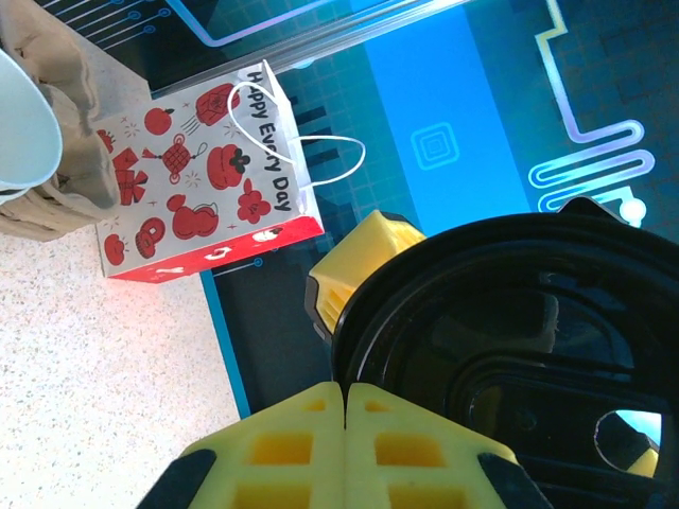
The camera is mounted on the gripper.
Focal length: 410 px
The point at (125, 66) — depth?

It's about 70.6cm away.

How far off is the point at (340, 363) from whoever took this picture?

Approximately 9.5cm.

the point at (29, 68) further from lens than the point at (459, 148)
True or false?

False.

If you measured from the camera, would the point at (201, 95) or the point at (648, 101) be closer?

That would be the point at (201, 95).

